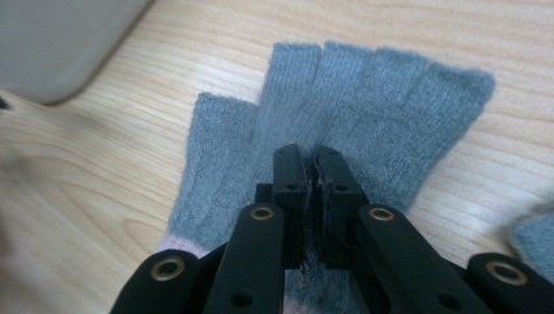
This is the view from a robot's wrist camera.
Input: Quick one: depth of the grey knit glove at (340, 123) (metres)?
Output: 0.10 m
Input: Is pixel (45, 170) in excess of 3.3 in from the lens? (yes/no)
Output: yes
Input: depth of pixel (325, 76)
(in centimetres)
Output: 11 cm
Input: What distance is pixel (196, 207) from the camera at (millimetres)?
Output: 102 mm
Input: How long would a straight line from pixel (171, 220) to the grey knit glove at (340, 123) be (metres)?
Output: 0.07 m
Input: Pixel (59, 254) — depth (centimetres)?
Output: 14 cm
